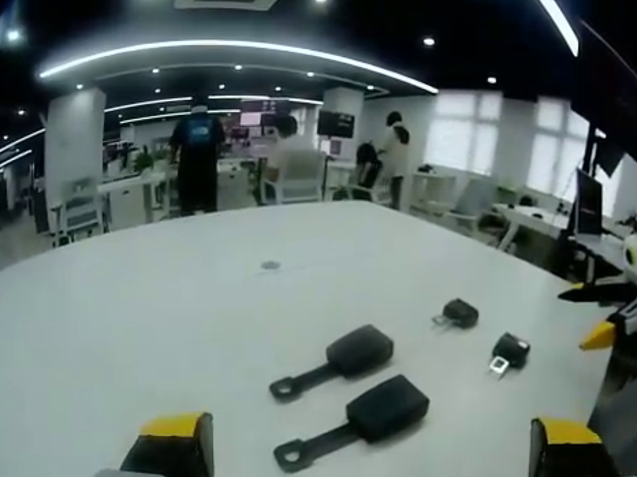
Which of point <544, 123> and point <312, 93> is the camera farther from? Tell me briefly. Seen from the camera, of point <544, 123> and point <312, 93> the further one is point <312, 93>.
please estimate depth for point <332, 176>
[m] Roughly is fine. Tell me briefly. The distance from the camera to point <332, 176> is 4.2 m.
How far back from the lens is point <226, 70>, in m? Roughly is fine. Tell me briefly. The range from the camera to point <226, 70> is 5.0 m.
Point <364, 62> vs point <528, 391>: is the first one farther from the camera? yes
